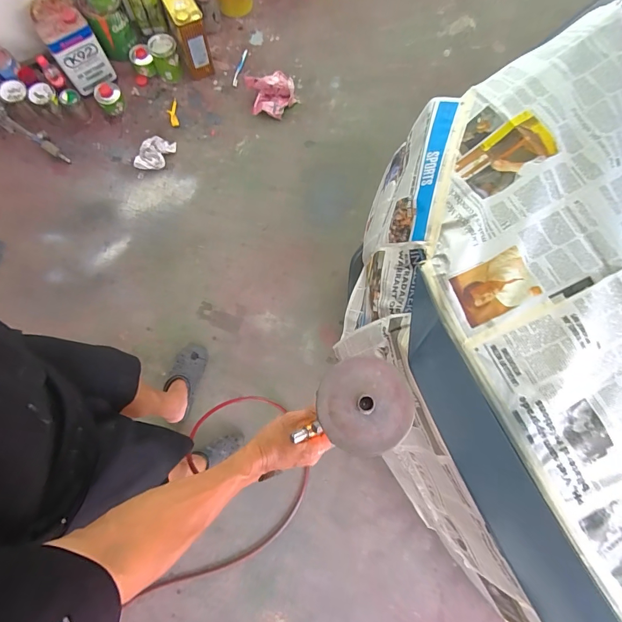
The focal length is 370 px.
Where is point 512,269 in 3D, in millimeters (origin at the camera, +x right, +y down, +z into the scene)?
(358, -74, 650)

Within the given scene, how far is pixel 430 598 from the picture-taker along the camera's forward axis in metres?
1.24

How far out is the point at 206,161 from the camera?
5.180 ft

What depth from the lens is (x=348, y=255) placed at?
56.63 inches

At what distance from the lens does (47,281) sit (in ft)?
4.66

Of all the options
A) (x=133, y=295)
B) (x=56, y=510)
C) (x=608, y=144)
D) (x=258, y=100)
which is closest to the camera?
(x=56, y=510)

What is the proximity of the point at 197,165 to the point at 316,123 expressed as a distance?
1.793 feet

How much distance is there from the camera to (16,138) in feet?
5.20

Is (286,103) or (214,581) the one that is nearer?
(214,581)

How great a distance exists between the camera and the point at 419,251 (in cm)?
75.5

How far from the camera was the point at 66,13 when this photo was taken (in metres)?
1.48

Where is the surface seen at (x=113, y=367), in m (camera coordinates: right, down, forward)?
(-0.425, 0.121, 0.787)

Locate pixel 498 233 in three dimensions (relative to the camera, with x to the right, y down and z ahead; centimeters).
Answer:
(34.6, -14.3, 67.3)

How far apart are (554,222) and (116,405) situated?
0.90 metres

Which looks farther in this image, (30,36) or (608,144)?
(30,36)

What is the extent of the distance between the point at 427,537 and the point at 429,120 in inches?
50.51

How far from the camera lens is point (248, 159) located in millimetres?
1583

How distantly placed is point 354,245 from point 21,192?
1449 millimetres

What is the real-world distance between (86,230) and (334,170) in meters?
1.06

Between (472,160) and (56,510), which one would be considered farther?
(472,160)

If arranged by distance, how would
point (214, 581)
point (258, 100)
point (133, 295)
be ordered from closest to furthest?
point (214, 581)
point (133, 295)
point (258, 100)

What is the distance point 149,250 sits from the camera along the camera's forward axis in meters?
1.45

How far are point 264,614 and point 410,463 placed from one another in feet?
2.53
